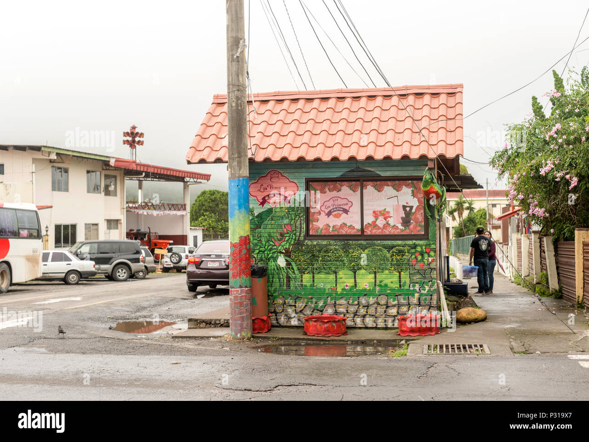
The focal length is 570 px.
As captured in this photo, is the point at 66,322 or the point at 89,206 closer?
the point at 66,322

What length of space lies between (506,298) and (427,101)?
7186 millimetres

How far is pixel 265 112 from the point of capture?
11.6 meters

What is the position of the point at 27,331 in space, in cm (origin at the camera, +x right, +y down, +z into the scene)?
(-501, 207, 1072)

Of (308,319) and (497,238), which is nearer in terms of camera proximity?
(308,319)

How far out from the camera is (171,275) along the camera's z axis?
33.1 meters

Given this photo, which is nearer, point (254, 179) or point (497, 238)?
point (254, 179)

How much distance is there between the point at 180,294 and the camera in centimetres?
1853

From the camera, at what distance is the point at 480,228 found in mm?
16855

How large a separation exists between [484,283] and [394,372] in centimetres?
1093

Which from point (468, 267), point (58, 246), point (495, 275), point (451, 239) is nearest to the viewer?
point (468, 267)

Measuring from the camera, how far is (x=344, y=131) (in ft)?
35.2

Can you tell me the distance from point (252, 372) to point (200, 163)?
4.85m

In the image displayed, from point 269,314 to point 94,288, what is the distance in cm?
1260

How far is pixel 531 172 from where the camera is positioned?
13.7 metres

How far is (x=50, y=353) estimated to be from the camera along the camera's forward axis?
8.73m

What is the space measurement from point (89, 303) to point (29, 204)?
8477 millimetres

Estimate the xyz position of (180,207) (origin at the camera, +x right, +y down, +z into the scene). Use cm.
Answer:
(-906, -110, 4548)

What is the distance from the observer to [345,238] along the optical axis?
1072 cm

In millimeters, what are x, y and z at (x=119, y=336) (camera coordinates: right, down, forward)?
(-3247, 2153, 10620)

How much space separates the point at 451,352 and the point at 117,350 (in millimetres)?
5203

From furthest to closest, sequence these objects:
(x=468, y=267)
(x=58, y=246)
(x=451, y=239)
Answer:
(x=451, y=239) → (x=58, y=246) → (x=468, y=267)

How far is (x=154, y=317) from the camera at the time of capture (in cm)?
1364
